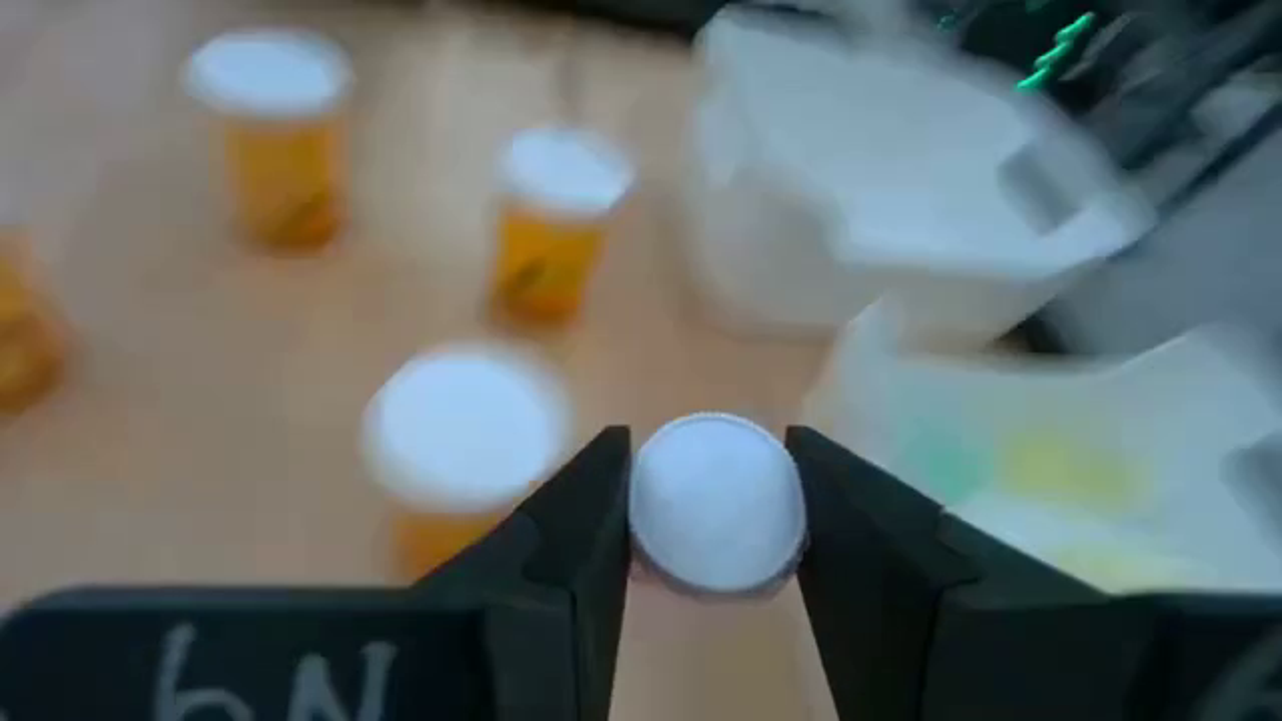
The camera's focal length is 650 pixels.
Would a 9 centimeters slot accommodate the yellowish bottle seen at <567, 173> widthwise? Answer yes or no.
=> yes
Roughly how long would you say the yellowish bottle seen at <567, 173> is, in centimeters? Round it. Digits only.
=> 8
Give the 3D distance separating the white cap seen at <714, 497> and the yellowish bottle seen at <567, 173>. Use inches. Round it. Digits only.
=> 7
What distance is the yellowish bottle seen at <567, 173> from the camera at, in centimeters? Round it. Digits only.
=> 24
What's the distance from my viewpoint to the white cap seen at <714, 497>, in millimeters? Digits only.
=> 99
